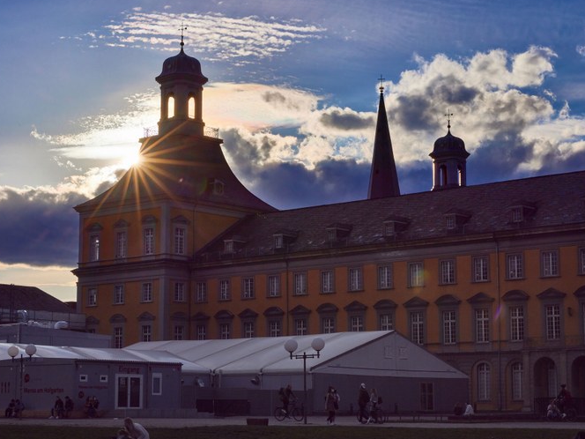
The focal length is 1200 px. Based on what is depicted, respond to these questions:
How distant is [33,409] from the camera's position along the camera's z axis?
191 ft

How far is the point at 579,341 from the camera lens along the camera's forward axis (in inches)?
2732

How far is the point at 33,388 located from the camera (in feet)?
193

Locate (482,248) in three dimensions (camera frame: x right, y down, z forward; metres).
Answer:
(11.95, 1.80, 75.35)

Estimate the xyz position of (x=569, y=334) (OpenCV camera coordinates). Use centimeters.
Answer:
(1642, 681, 7101)

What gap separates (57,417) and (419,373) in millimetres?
22607

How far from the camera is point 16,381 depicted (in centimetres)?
5946

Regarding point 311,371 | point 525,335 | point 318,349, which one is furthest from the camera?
point 525,335

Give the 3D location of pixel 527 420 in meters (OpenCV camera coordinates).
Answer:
(9.85, 8.45, 50.27)

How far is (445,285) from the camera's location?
77.0 meters

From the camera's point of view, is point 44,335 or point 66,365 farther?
point 44,335

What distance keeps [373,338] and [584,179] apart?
61.3ft

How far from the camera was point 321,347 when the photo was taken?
49.7 meters

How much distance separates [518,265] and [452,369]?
8.09m

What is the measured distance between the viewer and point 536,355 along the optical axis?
233 feet

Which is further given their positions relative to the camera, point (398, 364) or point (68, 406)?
point (398, 364)

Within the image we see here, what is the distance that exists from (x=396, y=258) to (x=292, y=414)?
28.1 meters

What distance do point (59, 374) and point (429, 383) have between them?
22.3 m

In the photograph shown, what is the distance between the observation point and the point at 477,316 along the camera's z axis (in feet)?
247

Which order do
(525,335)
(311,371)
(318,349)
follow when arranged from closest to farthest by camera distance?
(318,349)
(311,371)
(525,335)

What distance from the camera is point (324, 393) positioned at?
62.0 metres

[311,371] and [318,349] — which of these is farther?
[311,371]

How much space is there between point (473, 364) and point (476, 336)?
5.80 ft
